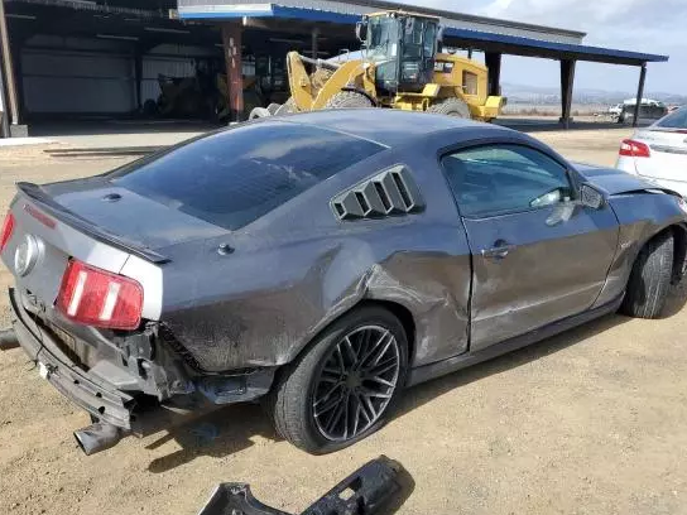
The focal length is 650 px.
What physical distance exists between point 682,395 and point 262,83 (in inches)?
1111

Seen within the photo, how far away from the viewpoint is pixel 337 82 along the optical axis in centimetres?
1623

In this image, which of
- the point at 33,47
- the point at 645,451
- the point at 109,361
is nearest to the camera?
the point at 109,361

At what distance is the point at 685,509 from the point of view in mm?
2747

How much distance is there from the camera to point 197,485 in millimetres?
2785

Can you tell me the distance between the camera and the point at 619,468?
3018 mm

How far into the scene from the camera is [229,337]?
98.7 inches

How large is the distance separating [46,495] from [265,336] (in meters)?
1.14

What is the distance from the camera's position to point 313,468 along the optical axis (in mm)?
2915

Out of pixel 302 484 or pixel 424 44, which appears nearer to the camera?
pixel 302 484

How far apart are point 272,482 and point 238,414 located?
613 mm

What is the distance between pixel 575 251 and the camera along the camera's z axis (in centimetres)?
389

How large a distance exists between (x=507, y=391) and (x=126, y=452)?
206 centimetres

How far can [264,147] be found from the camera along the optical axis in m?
3.38

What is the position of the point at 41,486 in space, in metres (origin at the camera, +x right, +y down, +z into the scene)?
(-1.28, 0.97, 2.73)

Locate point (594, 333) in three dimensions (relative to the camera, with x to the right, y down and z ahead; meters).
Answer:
(1.77, 0.54, 4.58)

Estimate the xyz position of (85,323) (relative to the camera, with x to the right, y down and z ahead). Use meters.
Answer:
(-0.97, 0.25, 2.44)

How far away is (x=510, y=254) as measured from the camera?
11.4 feet

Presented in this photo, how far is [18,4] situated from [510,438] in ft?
92.0

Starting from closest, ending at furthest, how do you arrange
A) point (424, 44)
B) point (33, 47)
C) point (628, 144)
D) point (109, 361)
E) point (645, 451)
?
point (109, 361) → point (645, 451) → point (628, 144) → point (424, 44) → point (33, 47)

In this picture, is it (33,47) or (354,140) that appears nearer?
(354,140)

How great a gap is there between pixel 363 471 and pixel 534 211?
185 cm

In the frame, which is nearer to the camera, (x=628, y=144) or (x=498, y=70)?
(x=628, y=144)
